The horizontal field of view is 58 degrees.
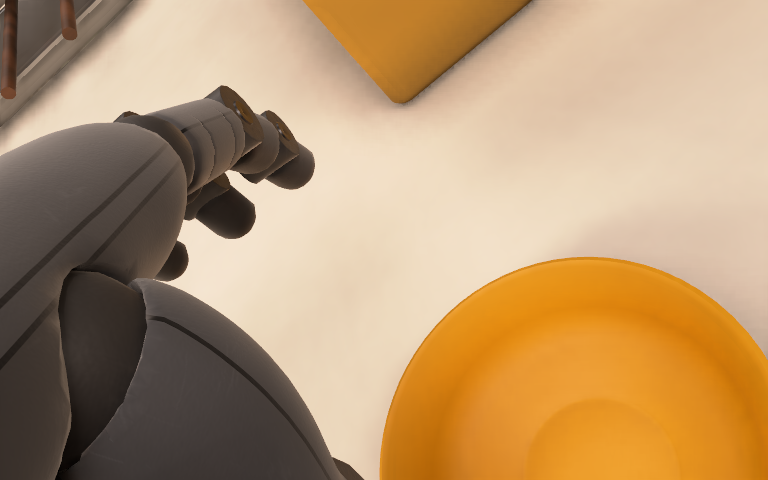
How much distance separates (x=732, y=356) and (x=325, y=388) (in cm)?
20.2

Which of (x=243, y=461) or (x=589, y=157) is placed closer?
(x=243, y=461)

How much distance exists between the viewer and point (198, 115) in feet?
0.50

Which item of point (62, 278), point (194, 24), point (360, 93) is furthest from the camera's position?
point (194, 24)

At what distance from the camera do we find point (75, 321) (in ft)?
0.26

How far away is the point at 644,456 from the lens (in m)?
0.26

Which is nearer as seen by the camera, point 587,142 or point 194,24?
point 587,142

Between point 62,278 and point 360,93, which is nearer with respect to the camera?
point 62,278

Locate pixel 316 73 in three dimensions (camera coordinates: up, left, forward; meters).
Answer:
(0.119, 0.048, 0.498)

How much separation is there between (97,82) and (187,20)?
12.5cm

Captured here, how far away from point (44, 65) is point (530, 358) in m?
0.69

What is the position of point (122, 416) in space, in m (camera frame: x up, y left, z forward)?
(-0.020, 0.030, 0.079)

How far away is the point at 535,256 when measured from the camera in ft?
1.08

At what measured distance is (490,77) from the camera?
400mm

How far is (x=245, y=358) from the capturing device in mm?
91

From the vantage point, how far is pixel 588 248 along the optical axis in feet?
1.03

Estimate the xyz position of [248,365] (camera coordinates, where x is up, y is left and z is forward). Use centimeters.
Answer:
(-1.6, 1.8, 9.1)

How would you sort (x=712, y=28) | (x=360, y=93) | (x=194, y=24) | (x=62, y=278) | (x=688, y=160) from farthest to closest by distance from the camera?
(x=194, y=24) → (x=360, y=93) → (x=712, y=28) → (x=688, y=160) → (x=62, y=278)

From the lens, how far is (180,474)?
8.2 cm

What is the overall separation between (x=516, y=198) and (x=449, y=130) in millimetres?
70

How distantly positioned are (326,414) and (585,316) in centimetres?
14.6

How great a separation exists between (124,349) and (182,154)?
6.0 centimetres

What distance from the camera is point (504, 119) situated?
1.244ft
